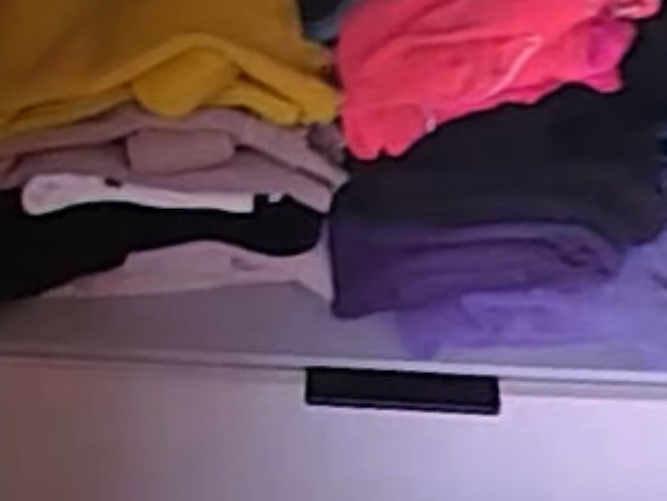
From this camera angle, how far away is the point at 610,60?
100.9 cm

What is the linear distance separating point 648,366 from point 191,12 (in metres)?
0.447

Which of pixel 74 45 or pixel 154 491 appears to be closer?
pixel 74 45

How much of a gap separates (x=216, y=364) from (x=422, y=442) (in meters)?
0.181

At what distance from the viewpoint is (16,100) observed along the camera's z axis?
106.9 cm

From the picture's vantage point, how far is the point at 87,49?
105.6cm

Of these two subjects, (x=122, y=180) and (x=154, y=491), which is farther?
(x=154, y=491)

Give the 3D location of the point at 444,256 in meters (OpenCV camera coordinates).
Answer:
(0.087, 0.004, 1.111)

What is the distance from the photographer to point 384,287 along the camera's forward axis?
1140 millimetres

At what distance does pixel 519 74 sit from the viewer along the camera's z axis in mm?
995

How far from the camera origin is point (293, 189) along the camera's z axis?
1.103 m

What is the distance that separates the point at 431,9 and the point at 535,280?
230mm

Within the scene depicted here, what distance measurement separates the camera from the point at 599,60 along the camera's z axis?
1.007 metres

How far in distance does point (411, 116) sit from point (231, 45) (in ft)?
0.486

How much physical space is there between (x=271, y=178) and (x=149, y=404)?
0.215 metres

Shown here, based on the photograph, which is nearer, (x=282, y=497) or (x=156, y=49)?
(x=156, y=49)

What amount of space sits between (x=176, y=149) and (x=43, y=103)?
0.109 metres

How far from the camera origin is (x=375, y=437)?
3.759ft

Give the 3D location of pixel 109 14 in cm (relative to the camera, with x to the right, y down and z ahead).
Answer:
(-17.2, -18.1, 106.1)

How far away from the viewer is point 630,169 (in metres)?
1.047

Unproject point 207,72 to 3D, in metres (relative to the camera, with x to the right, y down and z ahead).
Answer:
(-0.096, -0.136, 1.058)
